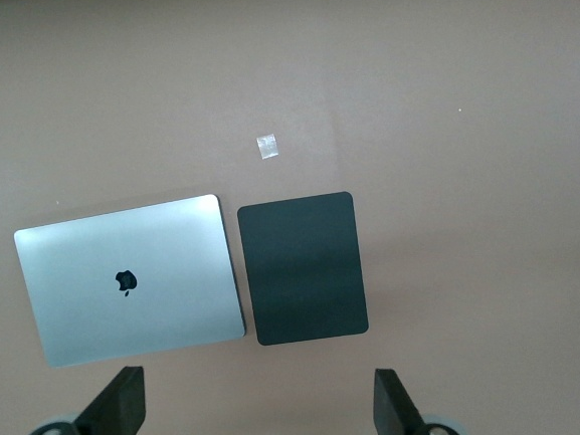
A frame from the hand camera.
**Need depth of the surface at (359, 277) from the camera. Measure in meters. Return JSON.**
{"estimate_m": 0.554}

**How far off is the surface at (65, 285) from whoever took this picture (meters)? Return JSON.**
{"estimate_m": 0.554}

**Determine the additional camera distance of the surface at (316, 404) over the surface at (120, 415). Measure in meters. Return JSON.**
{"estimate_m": 0.447}

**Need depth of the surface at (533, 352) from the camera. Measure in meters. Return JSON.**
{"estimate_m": 0.560}

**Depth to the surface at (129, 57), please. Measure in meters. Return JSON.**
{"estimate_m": 0.534}

